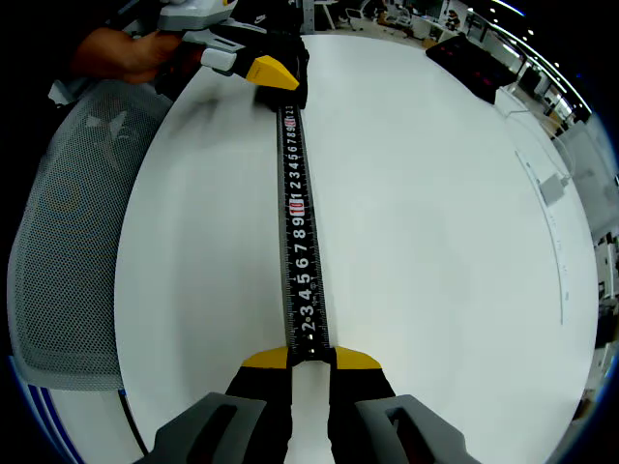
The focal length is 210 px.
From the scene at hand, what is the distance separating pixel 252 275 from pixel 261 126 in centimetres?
15.1

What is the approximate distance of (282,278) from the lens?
0.13 meters

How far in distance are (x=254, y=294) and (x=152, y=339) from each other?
109 millimetres

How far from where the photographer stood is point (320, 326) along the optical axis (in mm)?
111

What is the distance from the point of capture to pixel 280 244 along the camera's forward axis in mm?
141

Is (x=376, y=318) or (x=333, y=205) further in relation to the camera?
(x=333, y=205)

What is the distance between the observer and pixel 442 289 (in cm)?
13.1

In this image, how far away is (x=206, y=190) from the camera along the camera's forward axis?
0.16m

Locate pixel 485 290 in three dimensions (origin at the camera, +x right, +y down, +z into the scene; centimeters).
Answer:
(15.2, 3.8, 12.9)

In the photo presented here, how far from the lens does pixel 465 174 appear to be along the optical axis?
160 mm

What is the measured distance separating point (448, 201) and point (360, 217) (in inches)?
3.50

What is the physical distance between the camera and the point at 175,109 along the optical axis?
210mm

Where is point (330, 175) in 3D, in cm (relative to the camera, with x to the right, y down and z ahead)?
(1.5, -5.8, 15.8)

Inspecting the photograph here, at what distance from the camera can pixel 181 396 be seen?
10.9cm

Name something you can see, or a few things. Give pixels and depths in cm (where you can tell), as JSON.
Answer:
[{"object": "mesh chair", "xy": [68, 242]}, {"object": "blade", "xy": [295, 214], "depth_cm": 13.2}]

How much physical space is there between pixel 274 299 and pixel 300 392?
6.9cm

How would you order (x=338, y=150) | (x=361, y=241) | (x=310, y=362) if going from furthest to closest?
(x=338, y=150)
(x=361, y=241)
(x=310, y=362)
